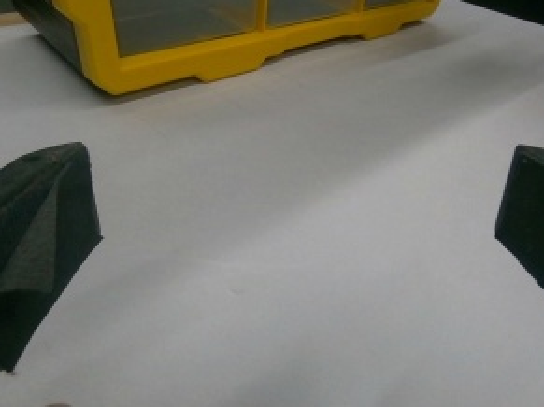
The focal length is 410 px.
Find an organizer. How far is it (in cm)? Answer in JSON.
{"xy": [152, 21], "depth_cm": 25.4}
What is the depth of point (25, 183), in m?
0.067
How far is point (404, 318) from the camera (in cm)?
15.6
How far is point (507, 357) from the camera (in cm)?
14.7
